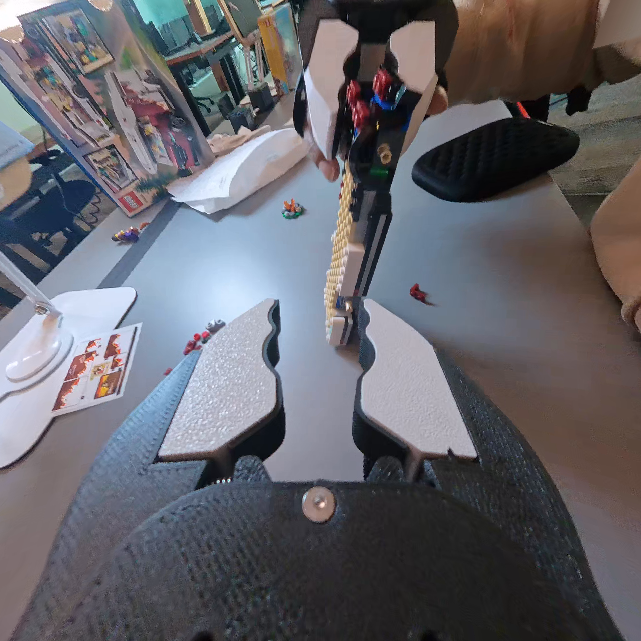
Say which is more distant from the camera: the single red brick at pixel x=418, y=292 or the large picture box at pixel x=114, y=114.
The large picture box.
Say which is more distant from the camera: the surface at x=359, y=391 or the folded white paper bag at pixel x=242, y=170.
The folded white paper bag at pixel x=242, y=170.
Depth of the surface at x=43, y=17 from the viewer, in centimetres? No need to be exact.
36 cm.
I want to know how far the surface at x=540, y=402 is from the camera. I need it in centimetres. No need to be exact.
18 cm.
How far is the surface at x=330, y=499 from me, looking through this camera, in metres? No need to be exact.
0.05 m.
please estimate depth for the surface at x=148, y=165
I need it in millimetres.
511 mm.
